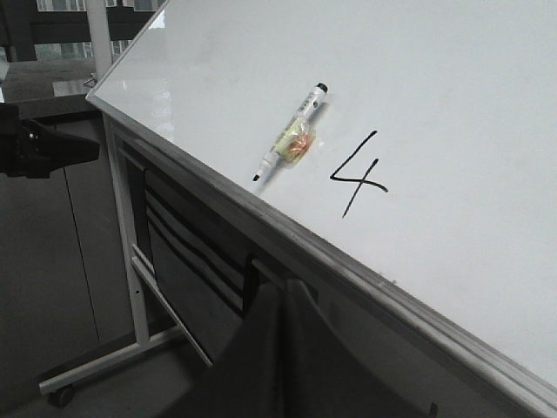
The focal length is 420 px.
From the wheel near column 61, row 394 to the point at column 454, row 387 it is 1273 millimeters.
In camera coordinates, the wheel near column 61, row 394 has a depth of 1243 millimeters.
Comparing the point at column 75, row 264 and the point at column 454, row 387, the more distant object is the point at column 75, row 264.
Relative to the camera, the point at column 68, row 209 sits at a depth of 1065 millimeters.
Looking through the camera, the point at column 430, row 283 is about 322 millimeters away.
